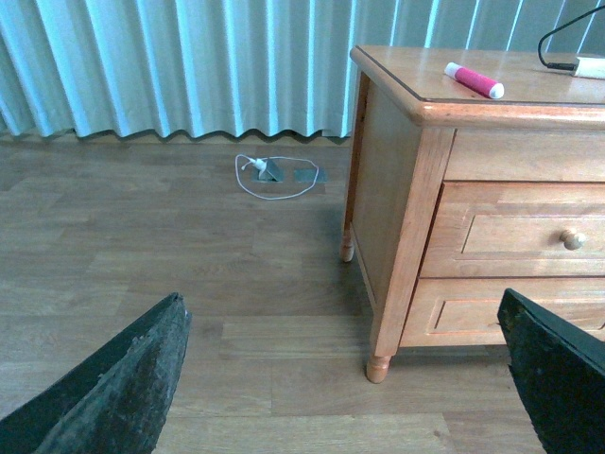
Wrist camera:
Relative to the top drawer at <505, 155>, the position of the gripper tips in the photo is lower.
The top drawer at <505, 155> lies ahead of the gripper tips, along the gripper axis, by 13.3 inches.
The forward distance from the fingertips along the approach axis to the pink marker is 15.1 inches.
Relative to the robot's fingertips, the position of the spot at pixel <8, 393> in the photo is lower.
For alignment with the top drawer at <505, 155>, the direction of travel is right.
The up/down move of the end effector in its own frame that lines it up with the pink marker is 0.2 inches up.
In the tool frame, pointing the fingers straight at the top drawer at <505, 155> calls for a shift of 8.8 inches right and 2.7 inches down.
